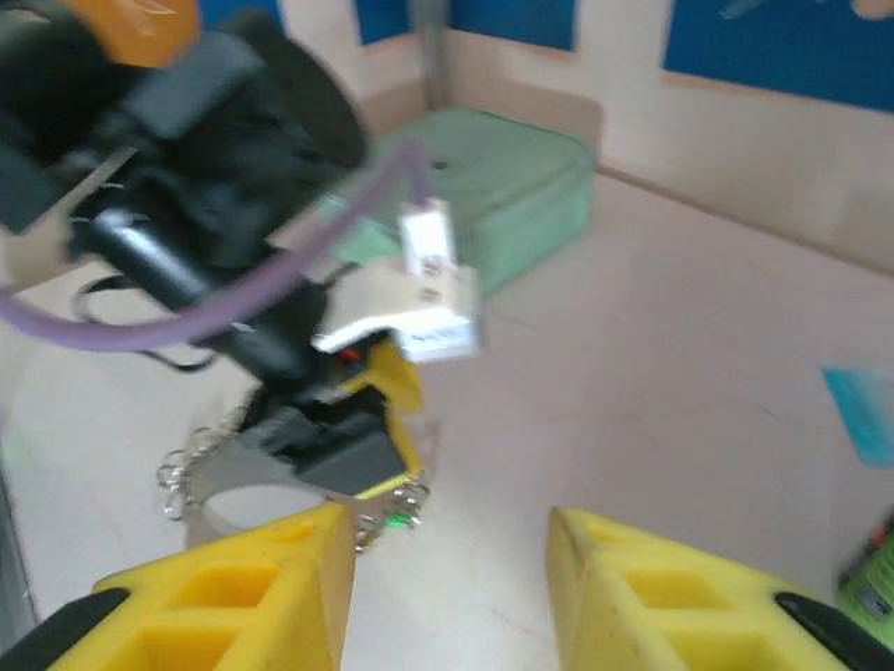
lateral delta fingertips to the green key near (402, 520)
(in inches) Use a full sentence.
Seen from the wrist camera, the green key near (402, 520) is offset from the fingertips by 1.2 in left.

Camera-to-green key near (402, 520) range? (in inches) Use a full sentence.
The camera is separated from the green key near (402, 520) by 14.5 in.

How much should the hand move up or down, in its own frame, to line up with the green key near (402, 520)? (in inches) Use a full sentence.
For the arm to point straight at the green key near (402, 520), its up/down shift in gripper coordinates is 8.1 in down.

